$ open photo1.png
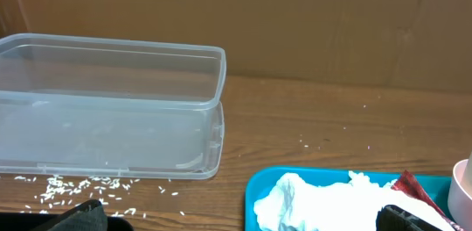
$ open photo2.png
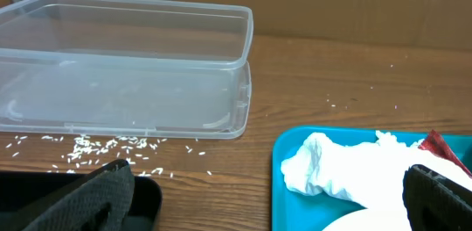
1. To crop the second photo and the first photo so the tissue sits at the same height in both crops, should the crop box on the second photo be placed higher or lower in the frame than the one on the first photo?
higher
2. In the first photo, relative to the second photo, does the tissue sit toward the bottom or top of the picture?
bottom
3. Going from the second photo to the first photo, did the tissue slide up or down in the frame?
down
